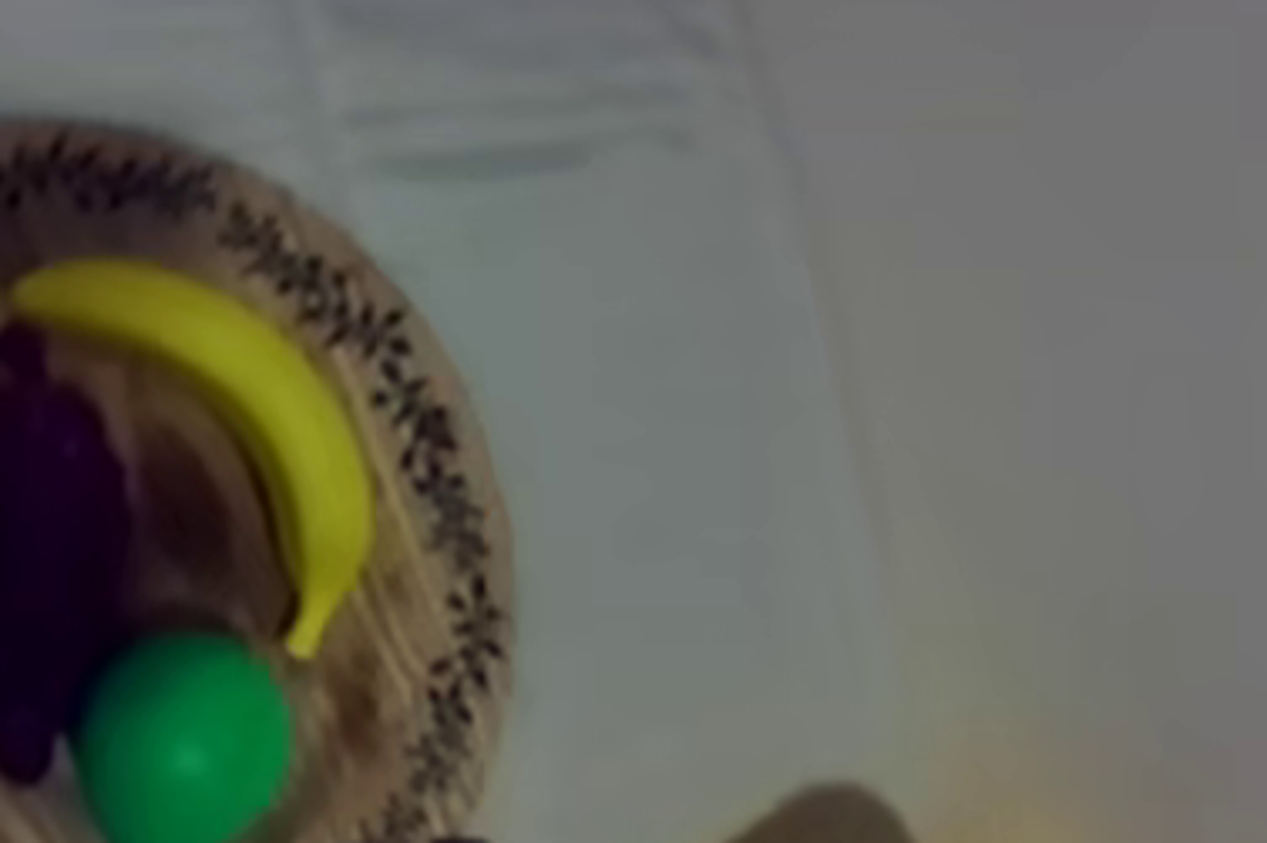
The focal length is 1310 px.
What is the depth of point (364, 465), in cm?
42.5
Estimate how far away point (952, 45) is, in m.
0.461
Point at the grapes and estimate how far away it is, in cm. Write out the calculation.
Pixel: (35, 552)
Edge pixels: (11, 777), (45, 372)
Apparent size = sqrt((45 - 11)**2 + (777 - 372)**2) = 406 px
True size ~ 11.1 cm
Depth = focal length * true size / apparent size = 1310 * 11.1 / 406 = 35.8 cm
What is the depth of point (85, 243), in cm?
38.6
